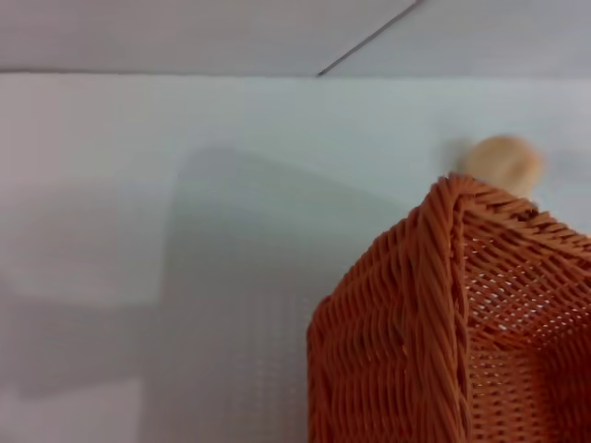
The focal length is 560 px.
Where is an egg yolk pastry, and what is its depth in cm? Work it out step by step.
Location: (503, 161)
Endpoints: (475, 147), (540, 176)
Span in the image = sqrt((540 - 475)^2 + (176 - 147)^2) = 71 px
Real span ≈ 5.2 cm
Distance = focal length * real span / span in the image = 560 * 5.2 / 71 = 41.0 cm
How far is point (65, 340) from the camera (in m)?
0.258
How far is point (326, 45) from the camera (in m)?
0.353
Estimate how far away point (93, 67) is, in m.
0.297
